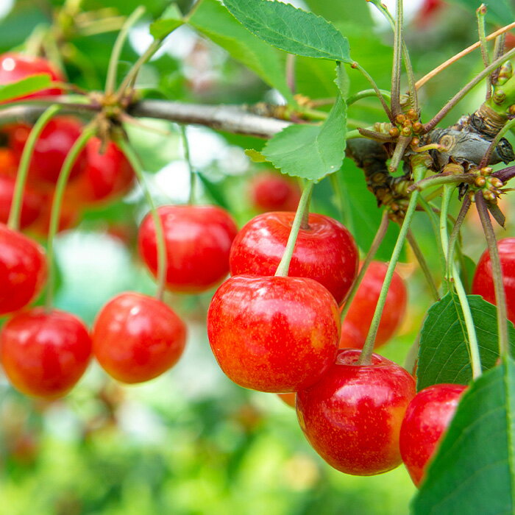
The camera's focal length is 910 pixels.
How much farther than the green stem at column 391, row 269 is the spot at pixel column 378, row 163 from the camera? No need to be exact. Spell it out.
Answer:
Thirty-one millimetres
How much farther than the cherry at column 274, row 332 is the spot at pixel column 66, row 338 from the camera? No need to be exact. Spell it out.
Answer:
Seventy-six millimetres
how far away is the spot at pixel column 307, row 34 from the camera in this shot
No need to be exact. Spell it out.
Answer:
One hundred seventy millimetres
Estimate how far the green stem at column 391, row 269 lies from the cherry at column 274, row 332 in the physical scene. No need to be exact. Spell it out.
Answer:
Twenty-six millimetres
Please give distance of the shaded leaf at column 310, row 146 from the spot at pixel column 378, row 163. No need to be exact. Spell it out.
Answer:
Thirty millimetres
